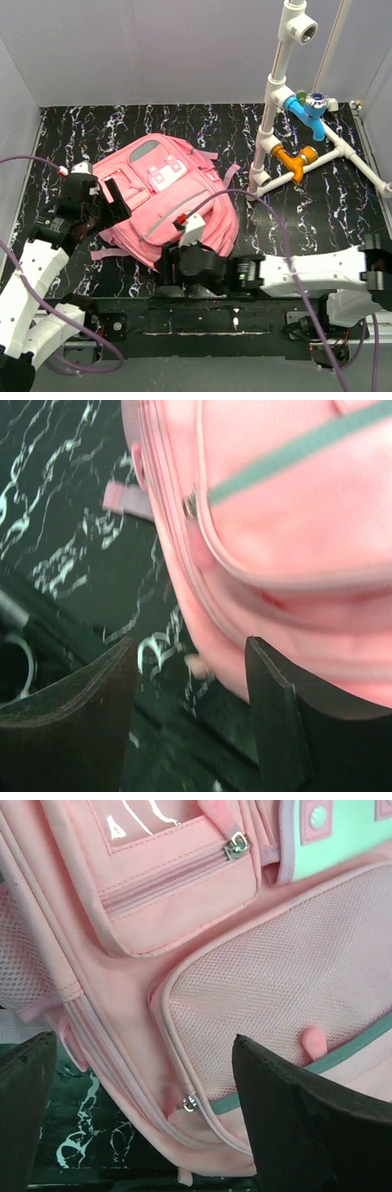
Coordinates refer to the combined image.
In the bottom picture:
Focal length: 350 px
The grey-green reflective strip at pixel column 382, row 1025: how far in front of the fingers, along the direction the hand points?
4.3 cm.
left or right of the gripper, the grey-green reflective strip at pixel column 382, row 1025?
Right.
